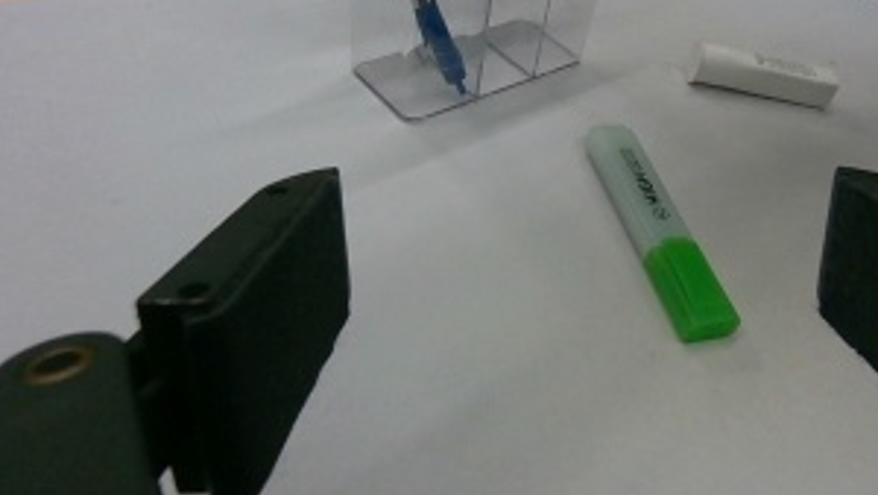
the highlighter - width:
24 millimeters
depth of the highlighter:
274 millimeters
